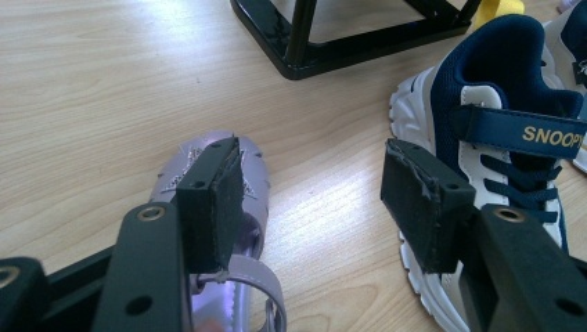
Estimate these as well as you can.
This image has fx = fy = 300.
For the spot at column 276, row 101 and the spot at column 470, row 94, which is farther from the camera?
the spot at column 276, row 101
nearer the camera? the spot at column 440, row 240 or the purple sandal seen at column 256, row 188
the spot at column 440, row 240
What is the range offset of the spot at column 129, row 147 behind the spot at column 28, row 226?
39 millimetres
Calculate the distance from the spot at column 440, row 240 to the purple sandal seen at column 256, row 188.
106 millimetres
